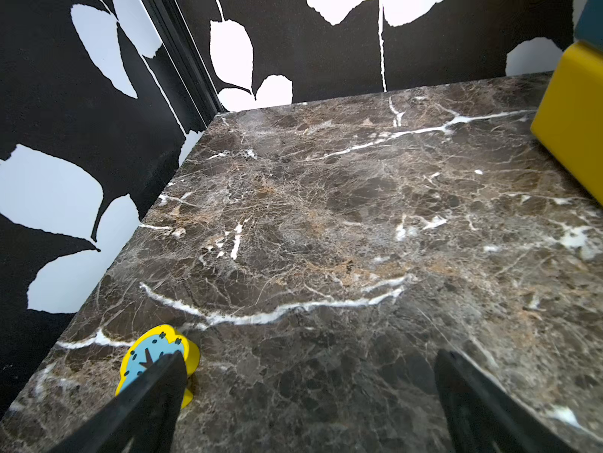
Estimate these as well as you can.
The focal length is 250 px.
<question>So how far away from us is the spot at x=72, y=185 in this picture in centimetres? Number only.</question>
<answer>26.8</answer>
<question>Who is nearer to the camera, the spot at x=508, y=201 or the spot at x=193, y=437?</question>
<answer>spot at x=193, y=437</answer>
<question>For this image, determine the depth of the spot at x=600, y=400. (Unit: centimetres) Number only.</question>
<answer>12.1</answer>
<question>What's the distance to the spot at x=111, y=144 from the camera position in centimetres? Number only.</question>
<answer>30.7</answer>
<question>Quick one: depth of the spot at x=11, y=210 in centimetres? Number only.</question>
<answer>22.4</answer>
<question>Looking at this photo, what's the depth of the spot at x=475, y=391 in centimetres? Number only.</question>
<answer>7.3</answer>
<question>How distant is the spot at x=193, y=437 from the spot at x=475, y=391 in centimetres? Number only.</question>
<answer>15.7</answer>
<question>The spot at x=11, y=210 to the spot at x=72, y=185, how far in centimetres? Number only.</question>
<answer>5.2</answer>
